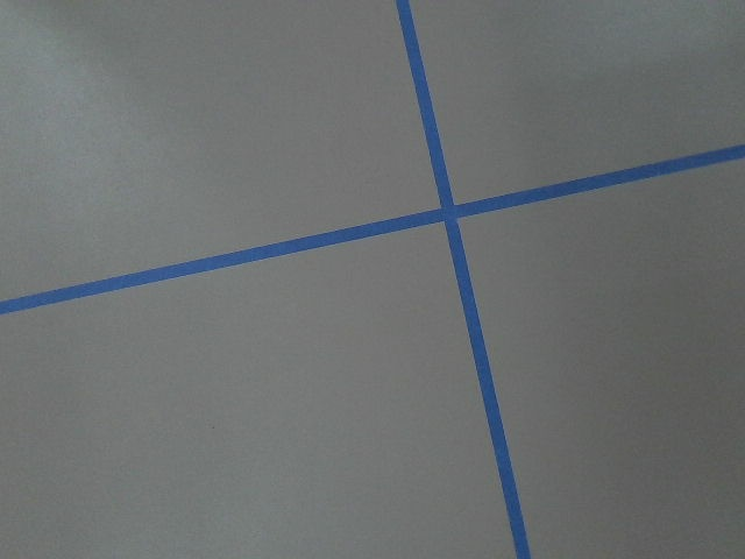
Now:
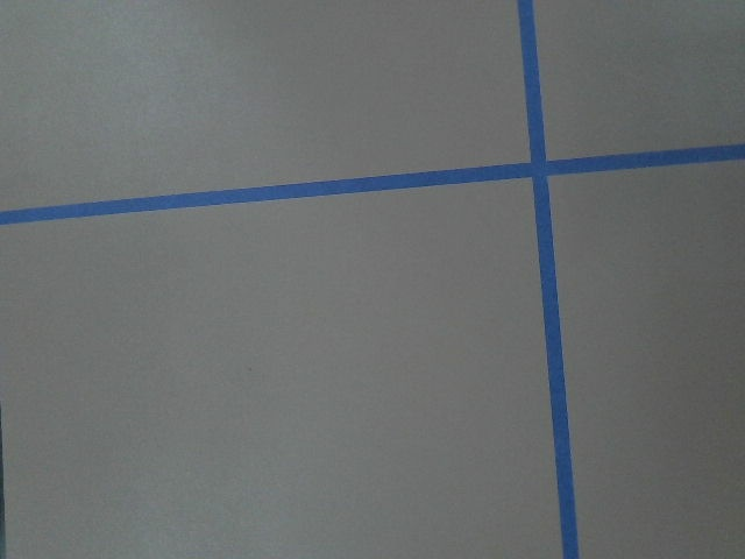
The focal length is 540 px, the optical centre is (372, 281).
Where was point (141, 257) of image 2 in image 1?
[97, 338]
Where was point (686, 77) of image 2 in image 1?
[562, 120]
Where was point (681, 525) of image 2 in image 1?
[613, 509]
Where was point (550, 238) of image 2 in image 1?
[466, 272]
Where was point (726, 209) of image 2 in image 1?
[611, 228]
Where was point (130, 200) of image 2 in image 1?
[81, 286]
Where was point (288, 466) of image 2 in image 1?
[260, 512]
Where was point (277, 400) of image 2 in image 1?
[242, 452]
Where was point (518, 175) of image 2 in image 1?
[432, 220]
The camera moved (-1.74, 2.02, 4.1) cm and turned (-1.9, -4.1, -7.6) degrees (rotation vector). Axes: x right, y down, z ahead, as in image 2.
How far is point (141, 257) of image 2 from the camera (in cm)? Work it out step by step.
Match in image 1: (97, 338)
Lens distortion: small
Corrected for the turn = (97, 338) rotated by (1.9, 4.1, 7.6) degrees = (141, 285)
Disparity in y = 285 - 257 = 28 px
Pixels from centre = 285 - 281 = 4 px
Depth = (focal length × move down - pixels from centre × move ahead) / disparity = (540 × 2.02 - 4 × 4.1) / 28 = (1090.8 - 16.4) / 28 = 1074.4 / 28 = 38.4 cm
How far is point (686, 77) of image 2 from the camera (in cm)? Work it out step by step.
Match in image 1: (562, 120)
Lens distortion: small
Corrected for the turn = (562, 120) rotated by (1.9, 4.1, 7.6) degrees = (631, 126)
Disparity in x = 631 - 686 = -55 px
Pixels from centre = 631 - 372 = 259 px
Depth = (focal length × move right - pixels from centre × move ahead) / disparity = (540 × (-1.74) - 259 × 4.1) / (-55) = (-939.6 - 1061.9) / (-55) = -2001.5 / (-55) = 36.4 cm
